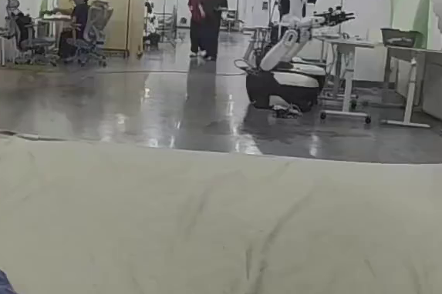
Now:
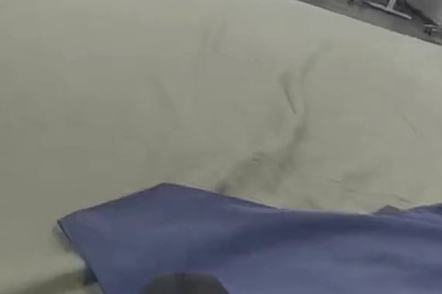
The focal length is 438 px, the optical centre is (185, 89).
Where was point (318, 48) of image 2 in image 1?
[292, 206]
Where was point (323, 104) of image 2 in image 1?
[282, 266]
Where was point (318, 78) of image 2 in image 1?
[284, 240]
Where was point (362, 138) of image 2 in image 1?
[313, 293]
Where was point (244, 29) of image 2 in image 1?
[222, 202]
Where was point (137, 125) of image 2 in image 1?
out of view
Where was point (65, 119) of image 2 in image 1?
out of view
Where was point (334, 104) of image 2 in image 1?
[294, 264]
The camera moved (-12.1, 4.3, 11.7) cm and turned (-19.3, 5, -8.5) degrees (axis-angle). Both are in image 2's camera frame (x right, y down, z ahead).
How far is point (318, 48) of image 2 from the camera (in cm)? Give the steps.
In image 1: (292, 206)
Lens distortion: too large to triangulate
Estimated depth ~ 79.1 cm
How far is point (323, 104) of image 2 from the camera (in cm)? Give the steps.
In image 1: (282, 266)
Lens distortion: too large to triangulate
Estimated depth ~ 57.5 cm
